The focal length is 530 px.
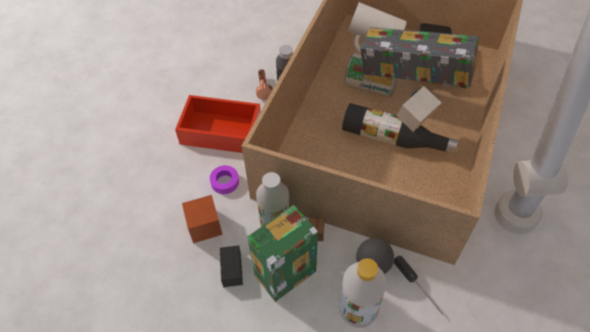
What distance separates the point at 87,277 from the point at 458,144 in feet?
2.50

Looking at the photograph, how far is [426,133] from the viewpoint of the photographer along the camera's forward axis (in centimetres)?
105.4

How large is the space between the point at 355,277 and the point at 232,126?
1.586 feet

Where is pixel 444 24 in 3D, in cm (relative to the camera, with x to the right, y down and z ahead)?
(36.1, -34.1, 126.1)

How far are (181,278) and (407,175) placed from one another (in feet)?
1.56

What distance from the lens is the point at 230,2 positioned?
1382 mm

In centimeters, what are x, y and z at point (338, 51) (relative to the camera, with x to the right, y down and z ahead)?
(10.5, -27.5, 126.6)

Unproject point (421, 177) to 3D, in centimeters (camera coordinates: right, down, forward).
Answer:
(25.3, 2.3, 105.3)

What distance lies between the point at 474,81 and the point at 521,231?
1.286 ft

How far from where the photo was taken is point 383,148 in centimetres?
109.6

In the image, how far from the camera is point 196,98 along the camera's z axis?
3.688ft

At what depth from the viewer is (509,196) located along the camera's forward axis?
0.99 metres

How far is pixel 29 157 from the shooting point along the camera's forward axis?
110.1 centimetres

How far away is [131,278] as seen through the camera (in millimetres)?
944

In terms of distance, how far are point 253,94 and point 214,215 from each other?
352 mm

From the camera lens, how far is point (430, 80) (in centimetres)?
105.1

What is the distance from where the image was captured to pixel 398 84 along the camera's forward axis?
1.20m

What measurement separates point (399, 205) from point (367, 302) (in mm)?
167
